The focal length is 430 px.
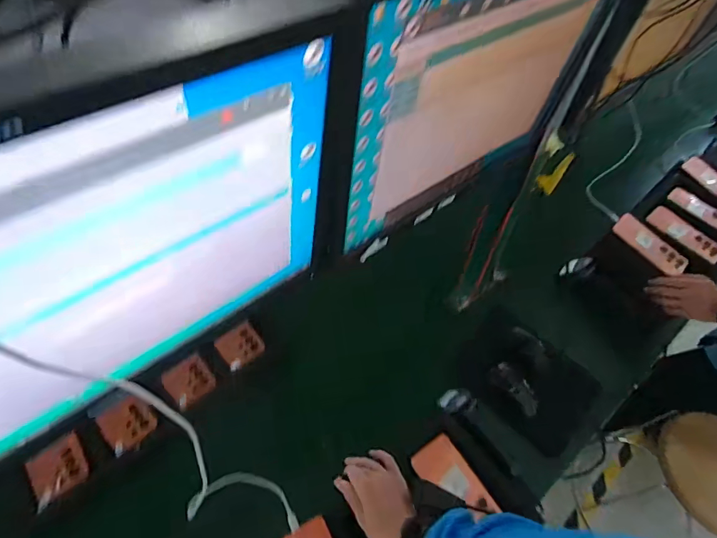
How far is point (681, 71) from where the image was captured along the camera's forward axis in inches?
44.28

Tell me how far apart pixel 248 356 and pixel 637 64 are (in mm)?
861

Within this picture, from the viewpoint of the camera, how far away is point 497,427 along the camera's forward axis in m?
0.803

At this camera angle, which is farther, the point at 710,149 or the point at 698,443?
the point at 710,149

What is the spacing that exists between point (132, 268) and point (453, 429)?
613 millimetres

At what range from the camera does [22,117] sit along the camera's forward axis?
0.541 feet

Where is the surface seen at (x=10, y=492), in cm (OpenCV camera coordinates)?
(-56.5, 36.2, 74.2)

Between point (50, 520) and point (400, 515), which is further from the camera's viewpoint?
point (50, 520)

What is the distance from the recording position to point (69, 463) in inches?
30.08

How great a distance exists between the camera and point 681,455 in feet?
3.719

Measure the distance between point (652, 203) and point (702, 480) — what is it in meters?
0.749

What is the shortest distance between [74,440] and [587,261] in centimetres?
110.8

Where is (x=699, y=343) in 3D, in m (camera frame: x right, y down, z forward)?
(0.897, 0.195, 1.089)

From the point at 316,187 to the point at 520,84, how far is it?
0.895 ft

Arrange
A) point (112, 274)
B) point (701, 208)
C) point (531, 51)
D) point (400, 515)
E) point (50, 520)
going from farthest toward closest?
point (701, 208) → point (50, 520) → point (400, 515) → point (531, 51) → point (112, 274)

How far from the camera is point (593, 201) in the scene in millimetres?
977

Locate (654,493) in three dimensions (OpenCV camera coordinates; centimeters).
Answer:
(98.1, 74.0, 140.2)

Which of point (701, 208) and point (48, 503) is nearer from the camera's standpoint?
point (48, 503)

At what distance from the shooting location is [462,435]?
0.734 metres

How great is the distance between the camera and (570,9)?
1.293 feet

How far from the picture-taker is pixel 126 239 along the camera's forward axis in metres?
0.268

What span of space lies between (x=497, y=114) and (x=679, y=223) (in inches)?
32.41

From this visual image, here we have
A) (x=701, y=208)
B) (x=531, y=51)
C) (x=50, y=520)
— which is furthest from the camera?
(x=701, y=208)
